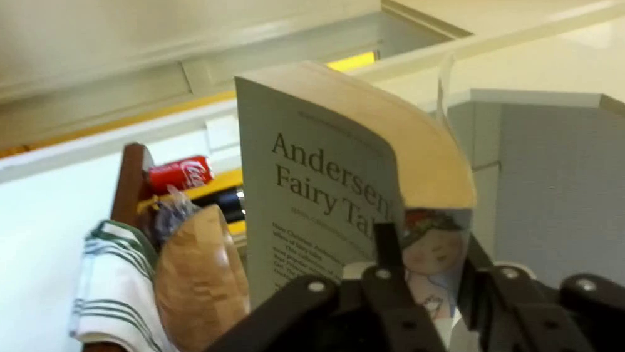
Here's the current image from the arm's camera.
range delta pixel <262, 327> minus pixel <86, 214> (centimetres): -82.2
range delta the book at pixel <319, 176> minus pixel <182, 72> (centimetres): -138.6
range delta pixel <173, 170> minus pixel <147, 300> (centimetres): 28.2
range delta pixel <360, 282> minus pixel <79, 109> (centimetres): -141.0
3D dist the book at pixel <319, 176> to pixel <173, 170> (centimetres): 72.6
